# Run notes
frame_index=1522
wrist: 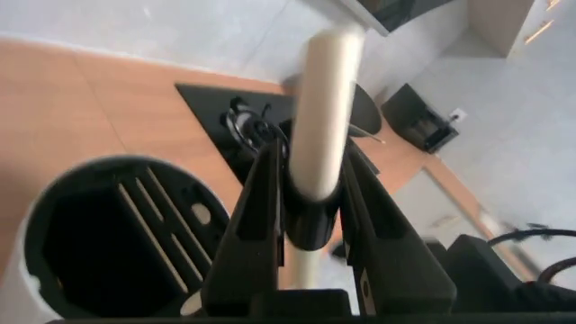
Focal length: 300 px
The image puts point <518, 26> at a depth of 1028 mm.
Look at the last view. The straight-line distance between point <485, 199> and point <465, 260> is 1551 mm.
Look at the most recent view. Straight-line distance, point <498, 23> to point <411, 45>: 322 mm.
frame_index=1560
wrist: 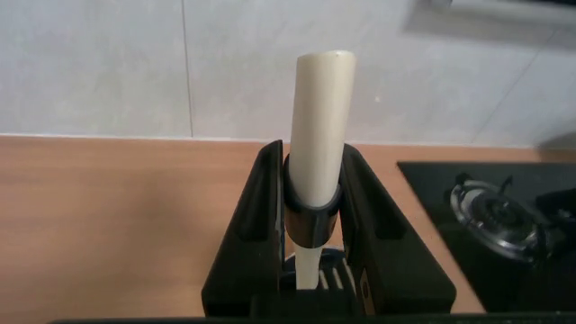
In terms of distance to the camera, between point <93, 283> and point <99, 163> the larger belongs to point <99, 163>.
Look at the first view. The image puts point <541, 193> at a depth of 1313 mm.
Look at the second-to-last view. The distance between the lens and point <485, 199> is 1426 mm.
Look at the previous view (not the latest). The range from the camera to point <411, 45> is 1259 mm.
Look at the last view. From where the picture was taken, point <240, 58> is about 531 mm away.
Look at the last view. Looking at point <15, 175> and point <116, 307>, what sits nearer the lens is point <116, 307>.
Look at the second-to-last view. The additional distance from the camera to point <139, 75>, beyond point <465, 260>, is 402 mm.
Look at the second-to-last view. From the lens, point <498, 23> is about 1129 mm away.
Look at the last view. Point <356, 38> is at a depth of 540 mm.
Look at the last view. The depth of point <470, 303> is 477 mm.
